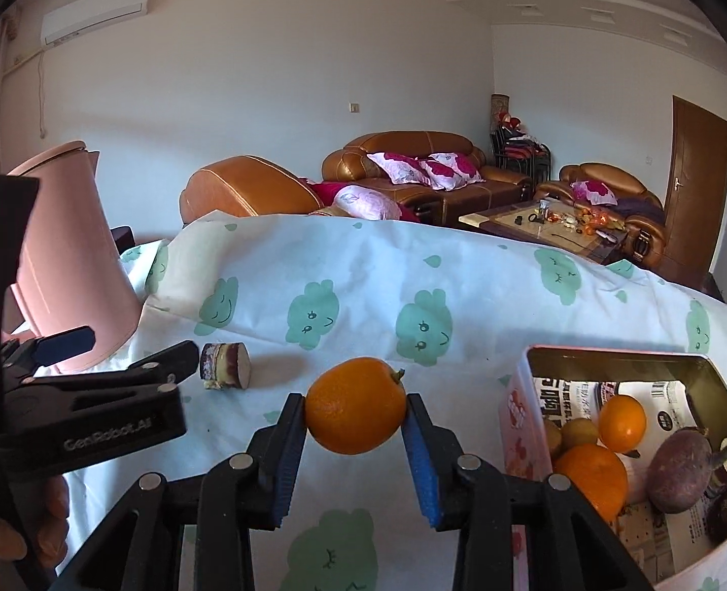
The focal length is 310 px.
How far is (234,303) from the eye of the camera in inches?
10.63

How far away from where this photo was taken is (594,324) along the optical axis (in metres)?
0.20

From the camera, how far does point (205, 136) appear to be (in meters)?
1.78

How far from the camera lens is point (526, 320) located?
219 mm

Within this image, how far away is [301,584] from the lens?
92mm

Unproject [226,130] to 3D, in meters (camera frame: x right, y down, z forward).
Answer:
(-0.963, -1.212, 1.864)

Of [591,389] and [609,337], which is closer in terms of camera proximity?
[591,389]

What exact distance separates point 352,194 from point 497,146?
3199 millimetres

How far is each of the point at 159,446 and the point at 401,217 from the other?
1334 millimetres

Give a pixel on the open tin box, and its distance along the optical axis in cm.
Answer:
(602, 354), 15.5 cm

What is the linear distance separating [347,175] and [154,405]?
2.42m

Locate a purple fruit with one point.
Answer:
(681, 467)

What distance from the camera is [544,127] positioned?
126.93 inches

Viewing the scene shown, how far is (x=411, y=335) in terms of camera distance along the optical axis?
0.23 meters

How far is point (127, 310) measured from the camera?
0.26 metres

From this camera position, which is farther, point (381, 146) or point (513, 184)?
point (513, 184)

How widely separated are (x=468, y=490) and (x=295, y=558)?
4.01 inches

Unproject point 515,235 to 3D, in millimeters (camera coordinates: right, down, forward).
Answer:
(728, -298, 1357)

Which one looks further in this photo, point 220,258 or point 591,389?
point 220,258
